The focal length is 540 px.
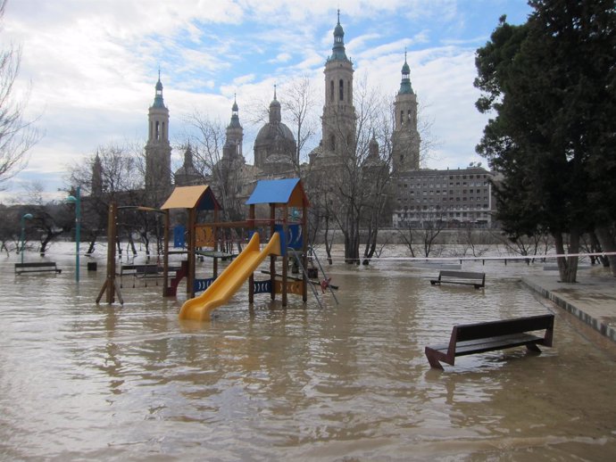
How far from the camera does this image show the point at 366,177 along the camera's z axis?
104ft

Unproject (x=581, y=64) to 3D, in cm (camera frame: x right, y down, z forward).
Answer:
(892, -543, 1767)

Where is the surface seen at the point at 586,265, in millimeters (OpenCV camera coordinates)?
(16756, 2071, 32656)

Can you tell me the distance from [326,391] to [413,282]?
1534 cm

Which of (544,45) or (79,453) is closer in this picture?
(79,453)

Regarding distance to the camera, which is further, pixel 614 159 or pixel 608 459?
pixel 614 159

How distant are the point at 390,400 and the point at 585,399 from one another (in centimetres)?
204

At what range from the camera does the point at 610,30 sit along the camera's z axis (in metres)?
17.1

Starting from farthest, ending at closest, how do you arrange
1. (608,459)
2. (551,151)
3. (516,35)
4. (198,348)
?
(516,35) → (551,151) → (198,348) → (608,459)

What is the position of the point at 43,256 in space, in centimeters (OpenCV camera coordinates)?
(-1995, 192, 4084)

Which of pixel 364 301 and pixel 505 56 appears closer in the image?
pixel 364 301

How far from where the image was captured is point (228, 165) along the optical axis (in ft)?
125

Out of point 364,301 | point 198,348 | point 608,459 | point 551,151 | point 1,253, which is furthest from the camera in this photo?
point 1,253

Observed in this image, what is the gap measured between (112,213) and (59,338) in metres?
4.46

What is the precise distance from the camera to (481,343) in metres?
7.05

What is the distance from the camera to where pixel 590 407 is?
537 centimetres

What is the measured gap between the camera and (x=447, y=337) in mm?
9102

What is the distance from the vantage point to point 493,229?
67.8 meters

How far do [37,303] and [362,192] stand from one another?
2093 centimetres

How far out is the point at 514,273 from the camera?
2603 cm

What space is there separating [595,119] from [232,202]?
25.6 meters

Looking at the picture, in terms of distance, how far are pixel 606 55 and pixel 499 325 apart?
13.7m

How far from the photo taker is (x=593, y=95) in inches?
662
